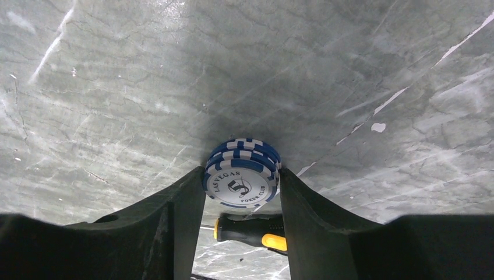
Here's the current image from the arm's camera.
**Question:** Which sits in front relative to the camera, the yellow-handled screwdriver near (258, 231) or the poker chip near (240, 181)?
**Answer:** the poker chip

